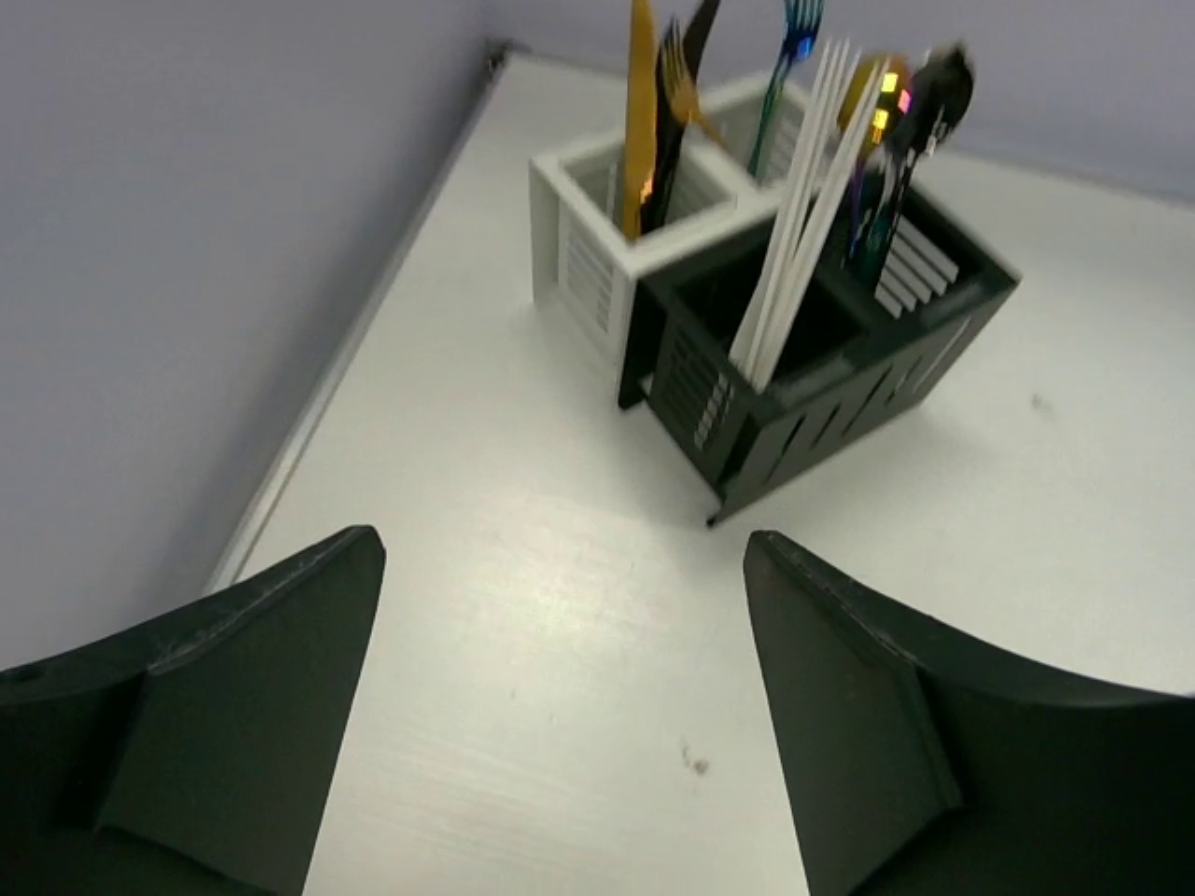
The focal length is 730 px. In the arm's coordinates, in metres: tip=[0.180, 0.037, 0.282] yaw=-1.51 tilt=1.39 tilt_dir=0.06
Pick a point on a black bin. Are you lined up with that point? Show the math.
Black bin: at (822, 400)
Going straight down, the gripper lands at: (555, 741)
Error right in the picture ≈ 0.128 m
Error up in the picture ≈ 0.146 m
Picture right, in the arm's axes = (cos(yaw), sin(yaw)) = (cos(-1.51), sin(-1.51)) = (0.061, -0.998)
Picture up, in the arm's axes = (-sin(yaw), cos(yaw)) = (0.998, 0.061)
Move = error right × picture right + error up × picture up = 0.128 × (0.061, -0.998) + 0.146 × (0.998, 0.061) = (0.154, -0.119) m
New position = tip + move = (0.180, 0.037) + (0.154, -0.119) = (0.334, -0.082) m
Distance to move = √(0.154² + (-0.119)²) = 0.195 m
Lined up (within 0.02 m)? 0.195 ≥ 0.02, so no
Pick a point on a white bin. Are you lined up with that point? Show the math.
White bin: at (598, 271)
Going straight down, the gripper lands at: (555, 741)
Error right in the picture ≈ 0.017 m
Error up in the picture ≈ 0.241 m
Picture right, in the arm's axes = (cos(yaw), sin(yaw)) = (cos(-1.51), sin(-1.51)) = (0.061, -0.998)
Picture up, in the arm's axes = (-sin(yaw), cos(yaw)) = (0.998, 0.061)
Move = error right × picture right + error up × picture up = 0.017 × (0.061, -0.998) + 0.241 × (0.998, 0.061) = (0.242, -0.002) m
New position = tip + move = (0.180, 0.037) + (0.242, -0.002) = (0.422, 0.035) m
Distance to move = √(0.242² + (-0.002)²) = 0.242 m
Lined up (within 0.02 m)? 0.242 ≥ 0.02, so no
